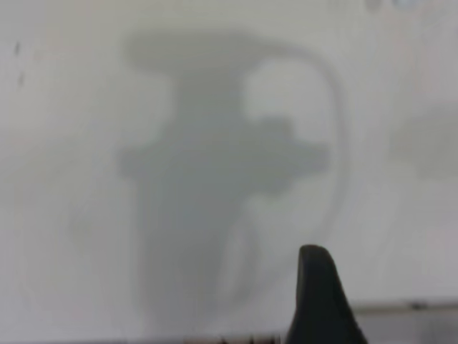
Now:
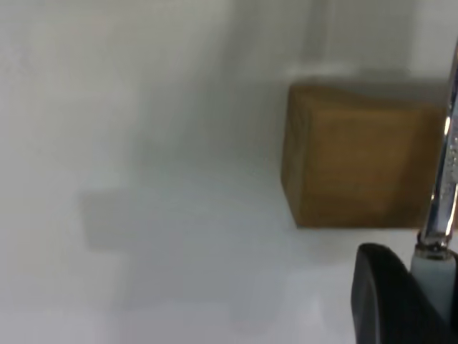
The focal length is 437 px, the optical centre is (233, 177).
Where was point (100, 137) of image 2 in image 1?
out of view
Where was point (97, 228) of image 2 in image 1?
out of view
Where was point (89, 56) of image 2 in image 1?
out of view
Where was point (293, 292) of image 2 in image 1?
[351, 18]
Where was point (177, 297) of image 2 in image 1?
[292, 19]
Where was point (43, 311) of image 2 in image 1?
[224, 24]
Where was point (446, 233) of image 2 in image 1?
out of view
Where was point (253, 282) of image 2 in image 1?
[331, 11]
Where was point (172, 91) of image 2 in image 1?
out of view
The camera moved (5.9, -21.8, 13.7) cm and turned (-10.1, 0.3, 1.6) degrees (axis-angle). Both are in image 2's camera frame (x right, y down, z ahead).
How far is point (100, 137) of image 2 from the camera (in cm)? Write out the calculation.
Match in image 1: out of view, so can't triangulate
Estimated depth ≈ 13.9 cm
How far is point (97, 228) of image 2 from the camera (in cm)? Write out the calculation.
Match in image 1: out of view, so can't triangulate
Estimated depth ≈ 15.2 cm
